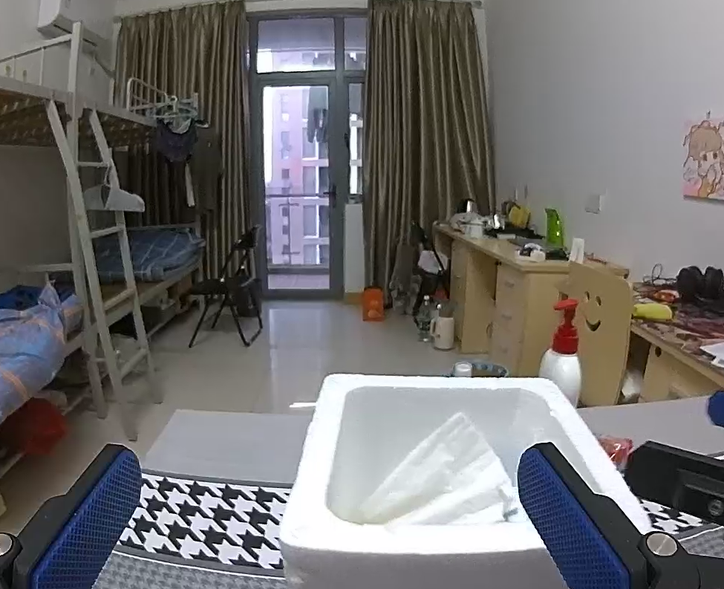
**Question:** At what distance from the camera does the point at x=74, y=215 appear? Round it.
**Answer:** About 165 cm from the camera.

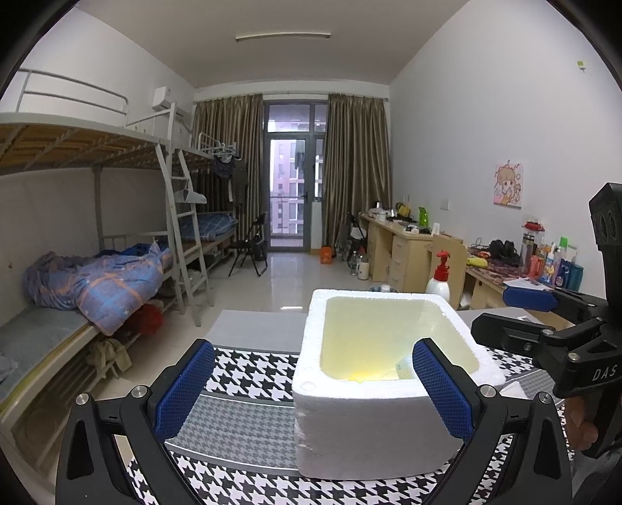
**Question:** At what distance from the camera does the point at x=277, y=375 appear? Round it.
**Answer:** About 37 cm from the camera.

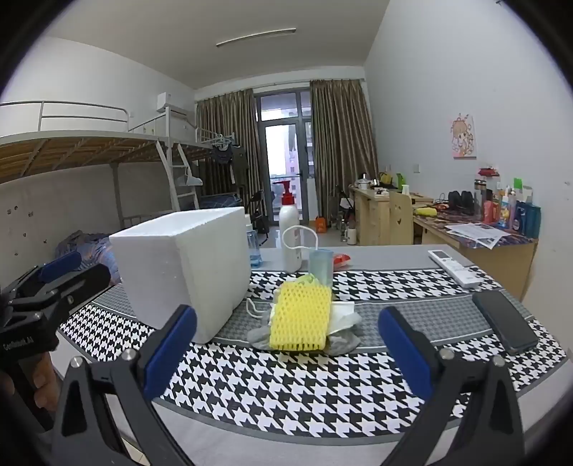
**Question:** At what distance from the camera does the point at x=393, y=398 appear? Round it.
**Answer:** About 16 cm from the camera.

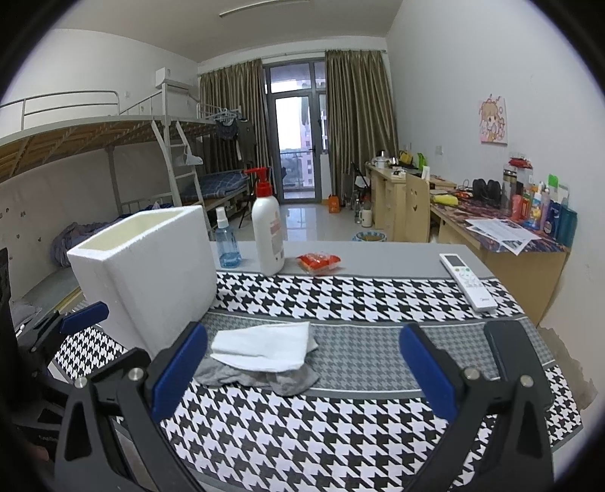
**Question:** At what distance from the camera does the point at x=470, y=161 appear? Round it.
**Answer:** About 126 cm from the camera.

